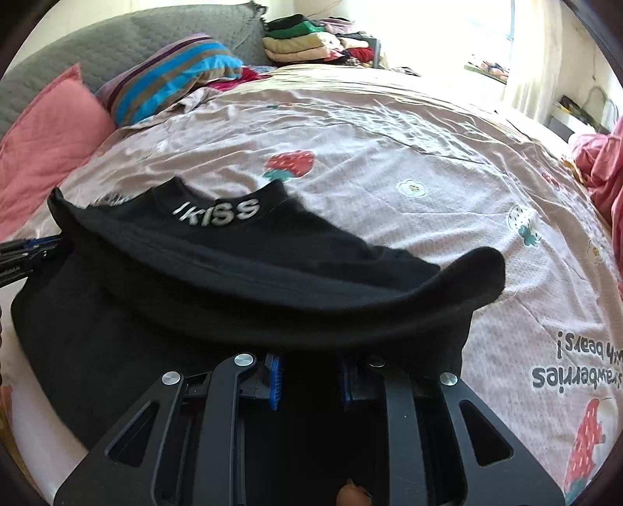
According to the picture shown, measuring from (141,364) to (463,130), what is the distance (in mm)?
551

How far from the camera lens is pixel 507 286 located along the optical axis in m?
0.145

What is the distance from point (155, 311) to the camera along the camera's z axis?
11.8cm

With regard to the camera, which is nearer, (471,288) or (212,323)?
(471,288)

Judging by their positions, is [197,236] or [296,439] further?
[197,236]

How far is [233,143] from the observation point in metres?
0.308

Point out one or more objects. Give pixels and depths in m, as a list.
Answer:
- bed sheet [389,156]: 0.276 m

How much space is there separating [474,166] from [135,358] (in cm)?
41.7

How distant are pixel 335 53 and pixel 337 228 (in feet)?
5.719

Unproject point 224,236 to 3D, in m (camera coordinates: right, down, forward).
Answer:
(-0.070, -0.015, 0.186)

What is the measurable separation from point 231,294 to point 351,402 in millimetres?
81

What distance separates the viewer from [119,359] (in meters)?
0.097

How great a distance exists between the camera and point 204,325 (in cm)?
11.3

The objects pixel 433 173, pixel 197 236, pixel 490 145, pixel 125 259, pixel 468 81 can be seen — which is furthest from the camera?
pixel 468 81

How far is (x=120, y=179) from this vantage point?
27.3 cm

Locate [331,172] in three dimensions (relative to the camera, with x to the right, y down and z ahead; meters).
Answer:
(0.025, -0.093, 0.256)

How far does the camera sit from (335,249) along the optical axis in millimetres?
164

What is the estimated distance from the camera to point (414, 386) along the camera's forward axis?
2.56 inches
